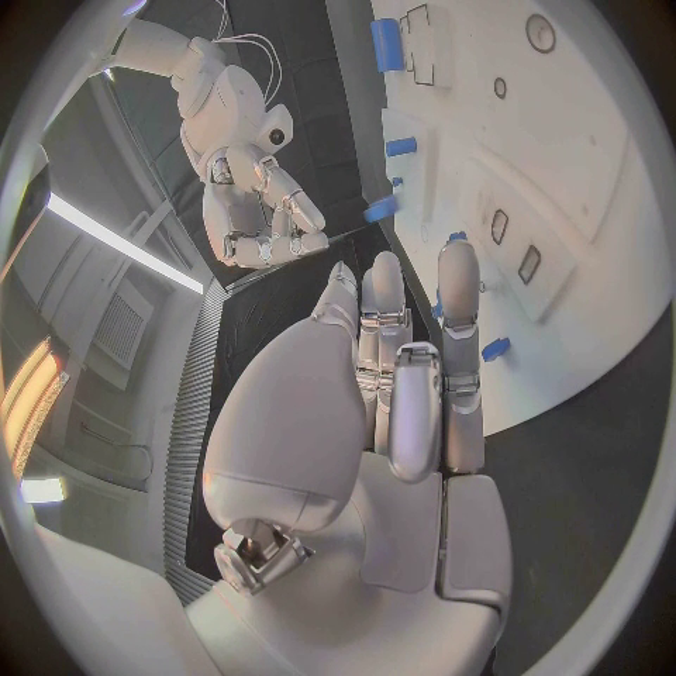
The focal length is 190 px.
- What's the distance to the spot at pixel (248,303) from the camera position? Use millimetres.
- 1269 millimetres or so.
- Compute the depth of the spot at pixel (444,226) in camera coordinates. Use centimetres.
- I'd say 20.6 centimetres.
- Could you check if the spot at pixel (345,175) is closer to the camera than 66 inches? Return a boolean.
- True
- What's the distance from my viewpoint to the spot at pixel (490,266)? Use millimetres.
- About 140 millimetres from the camera.
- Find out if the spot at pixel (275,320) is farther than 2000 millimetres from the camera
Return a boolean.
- False
